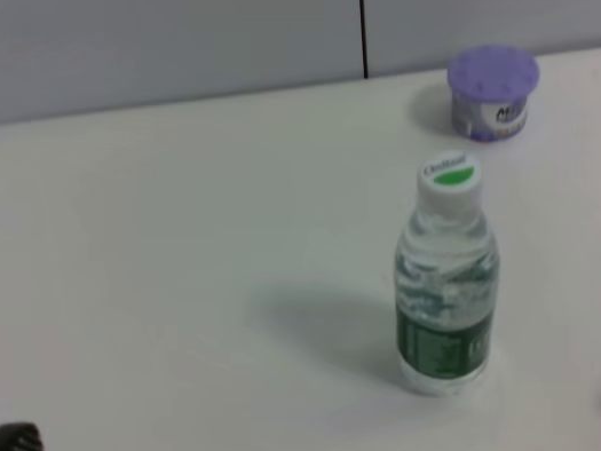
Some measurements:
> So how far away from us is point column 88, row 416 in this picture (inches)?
about 18.9 inches
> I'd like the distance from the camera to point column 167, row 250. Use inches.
about 23.0 inches
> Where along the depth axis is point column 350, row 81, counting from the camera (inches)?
about 28.3 inches
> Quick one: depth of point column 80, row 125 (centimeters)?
about 71.8 centimeters
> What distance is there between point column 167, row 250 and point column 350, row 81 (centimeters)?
about 27.2 centimeters
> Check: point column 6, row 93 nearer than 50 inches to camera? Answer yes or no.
yes
